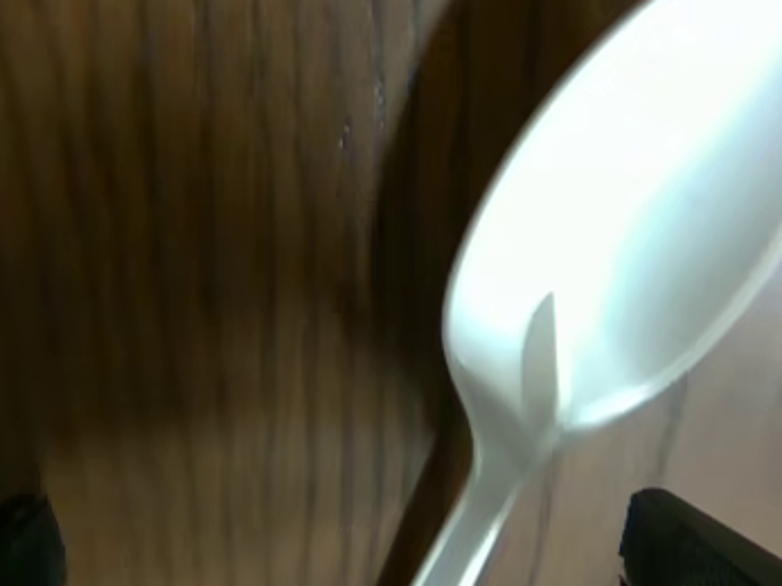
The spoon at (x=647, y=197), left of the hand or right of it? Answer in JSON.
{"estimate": "right"}

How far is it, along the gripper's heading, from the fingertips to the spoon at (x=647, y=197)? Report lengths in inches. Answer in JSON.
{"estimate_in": 0.3}

